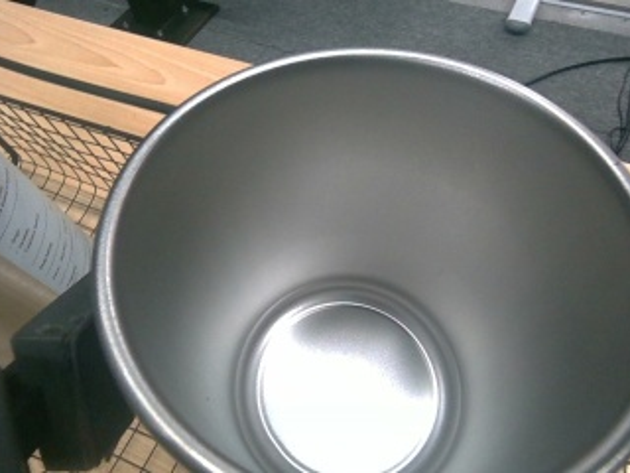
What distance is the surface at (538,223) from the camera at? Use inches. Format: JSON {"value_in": 3.4}
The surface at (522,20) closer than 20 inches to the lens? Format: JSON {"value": false}
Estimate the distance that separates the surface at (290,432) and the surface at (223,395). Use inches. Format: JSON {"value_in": 0.8}
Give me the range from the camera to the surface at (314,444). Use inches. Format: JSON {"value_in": 4.1}
